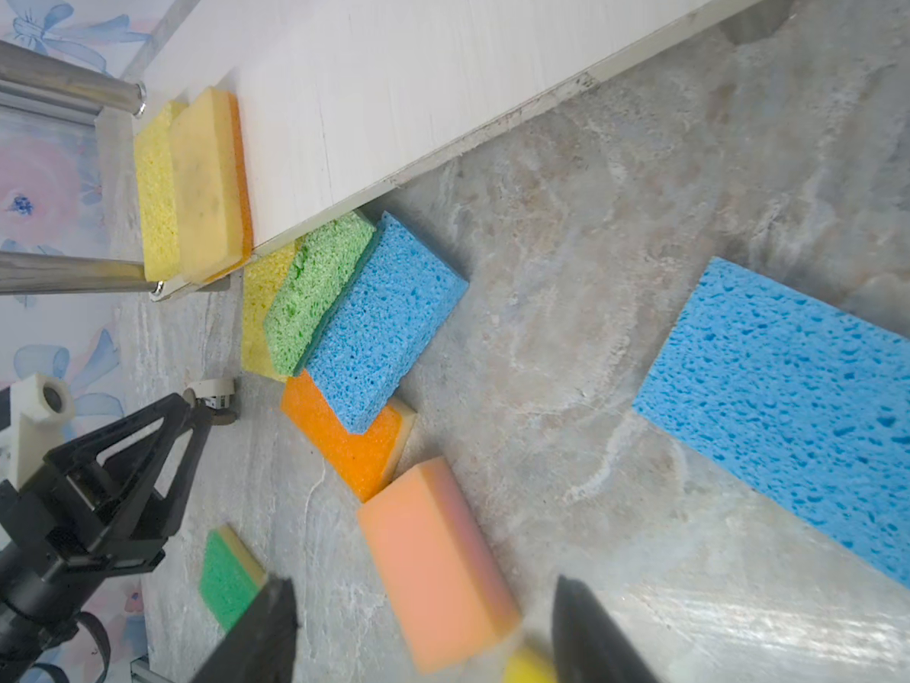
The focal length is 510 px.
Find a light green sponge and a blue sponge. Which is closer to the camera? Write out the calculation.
Light green sponge: at (332, 253), depth ≈ 34.1 cm
Blue sponge: at (896, 444), depth ≈ 18.5 cm
Compare the depths: 18.5 < 34.1
Answer: blue sponge
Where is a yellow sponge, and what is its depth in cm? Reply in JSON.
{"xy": [153, 149], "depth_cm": 42.4}
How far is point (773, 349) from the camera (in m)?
0.208
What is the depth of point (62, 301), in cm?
71.4
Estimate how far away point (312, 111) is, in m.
0.316
